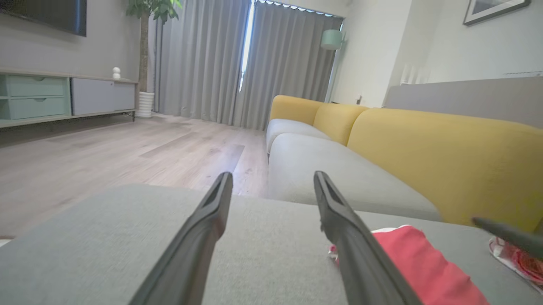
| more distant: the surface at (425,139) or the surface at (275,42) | surface at (275,42) |
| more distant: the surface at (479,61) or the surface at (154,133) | surface at (154,133) |
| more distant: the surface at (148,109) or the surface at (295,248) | surface at (148,109) |
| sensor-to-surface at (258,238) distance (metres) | 0.32 |
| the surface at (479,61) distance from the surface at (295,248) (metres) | 1.80 |
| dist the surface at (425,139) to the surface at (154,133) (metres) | 2.41 |
